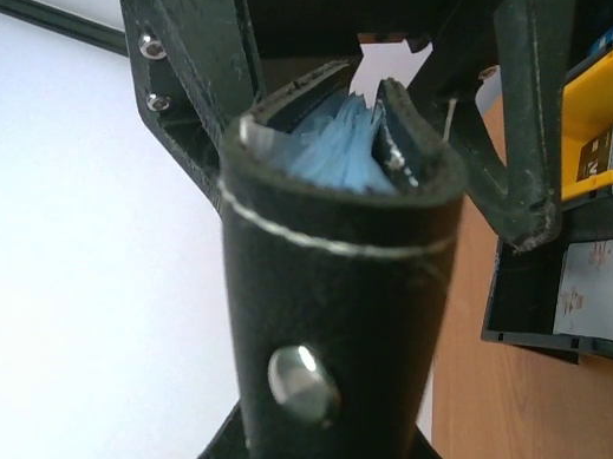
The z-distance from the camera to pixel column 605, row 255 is 39.1 cm.
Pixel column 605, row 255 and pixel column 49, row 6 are 95.8 cm apart.
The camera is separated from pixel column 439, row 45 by 14.5 cm.
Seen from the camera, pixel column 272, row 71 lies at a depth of 14.1 cm.
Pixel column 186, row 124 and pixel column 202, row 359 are 52.7 cm apart.
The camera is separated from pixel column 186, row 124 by 12.7 cm.
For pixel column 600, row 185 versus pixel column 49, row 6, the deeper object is pixel column 49, row 6.
